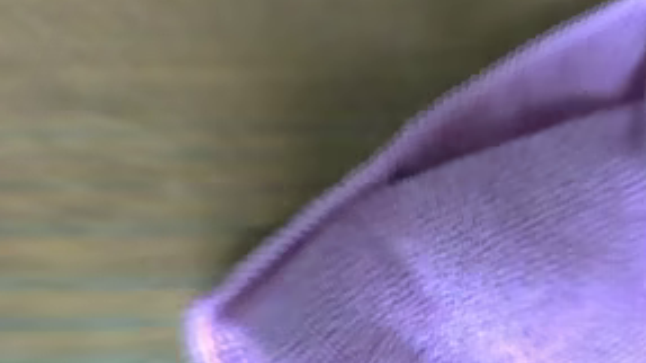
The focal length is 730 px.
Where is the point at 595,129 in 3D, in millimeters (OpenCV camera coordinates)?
(69, -13, 178)

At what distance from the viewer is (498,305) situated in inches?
6.58

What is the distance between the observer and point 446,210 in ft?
0.560

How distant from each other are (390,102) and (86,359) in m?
0.099

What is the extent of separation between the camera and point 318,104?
0.195 metres

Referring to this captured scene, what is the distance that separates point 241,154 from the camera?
19.2 centimetres

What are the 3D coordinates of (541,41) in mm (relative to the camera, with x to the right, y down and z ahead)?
(57, -36, 185)

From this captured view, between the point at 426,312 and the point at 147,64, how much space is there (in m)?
0.094

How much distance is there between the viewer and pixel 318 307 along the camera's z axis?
0.550 feet

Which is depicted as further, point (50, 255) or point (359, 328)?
point (50, 255)

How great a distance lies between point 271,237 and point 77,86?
0.060 m

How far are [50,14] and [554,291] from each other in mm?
142

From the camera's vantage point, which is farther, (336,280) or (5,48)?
(5,48)

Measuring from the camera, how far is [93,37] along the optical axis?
0.642ft

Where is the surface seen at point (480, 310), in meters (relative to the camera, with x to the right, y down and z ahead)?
(0.037, 0.030, 0.167)

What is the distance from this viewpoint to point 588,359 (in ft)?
0.553

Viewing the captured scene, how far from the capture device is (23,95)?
19.3 cm

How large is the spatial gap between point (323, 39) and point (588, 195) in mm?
80

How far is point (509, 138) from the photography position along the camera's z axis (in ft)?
0.595

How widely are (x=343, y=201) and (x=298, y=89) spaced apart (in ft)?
0.114

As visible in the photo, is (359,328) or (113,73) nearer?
(359,328)
